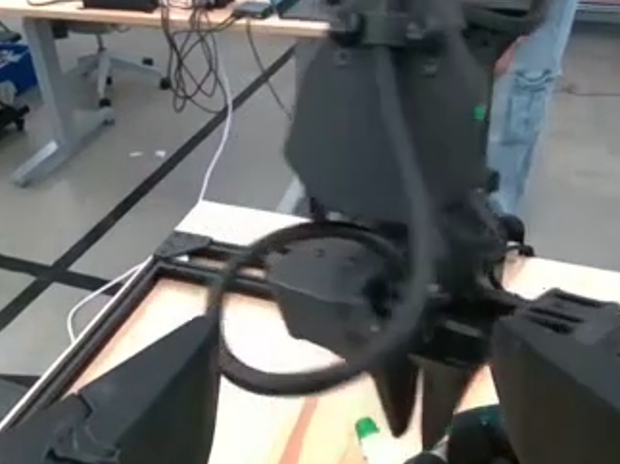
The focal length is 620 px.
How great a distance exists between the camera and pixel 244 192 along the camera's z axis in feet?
8.565

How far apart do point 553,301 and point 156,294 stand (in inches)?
23.95

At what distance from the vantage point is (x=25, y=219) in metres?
2.486

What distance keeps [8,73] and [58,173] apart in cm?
74.6

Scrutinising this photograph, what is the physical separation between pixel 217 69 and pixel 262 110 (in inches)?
16.56

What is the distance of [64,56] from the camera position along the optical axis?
351.2cm

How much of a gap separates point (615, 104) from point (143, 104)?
2.533 m

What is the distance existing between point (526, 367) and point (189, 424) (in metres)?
0.050

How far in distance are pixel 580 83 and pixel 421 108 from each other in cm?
377.4

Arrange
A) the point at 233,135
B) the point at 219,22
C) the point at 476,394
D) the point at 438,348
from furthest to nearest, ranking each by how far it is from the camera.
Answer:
the point at 233,135, the point at 219,22, the point at 476,394, the point at 438,348

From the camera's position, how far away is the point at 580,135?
301.3cm

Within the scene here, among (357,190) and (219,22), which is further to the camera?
(219,22)

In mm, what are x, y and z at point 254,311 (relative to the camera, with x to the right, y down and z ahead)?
(-69, 98, 764)

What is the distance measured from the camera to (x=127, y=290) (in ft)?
2.551

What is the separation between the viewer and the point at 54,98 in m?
2.884

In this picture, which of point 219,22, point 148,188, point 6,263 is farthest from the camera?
point 148,188

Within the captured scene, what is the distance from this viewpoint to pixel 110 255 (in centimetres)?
228.1

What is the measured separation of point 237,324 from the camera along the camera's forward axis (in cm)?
74.5

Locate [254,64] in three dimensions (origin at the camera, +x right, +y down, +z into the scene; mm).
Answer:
(-342, -1019, 3787)

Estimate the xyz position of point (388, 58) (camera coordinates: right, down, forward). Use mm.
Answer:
(24, -53, 189)

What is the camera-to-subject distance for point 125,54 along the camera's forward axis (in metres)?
3.611

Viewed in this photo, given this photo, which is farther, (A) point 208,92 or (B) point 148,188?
(A) point 208,92

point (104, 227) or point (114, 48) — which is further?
point (114, 48)
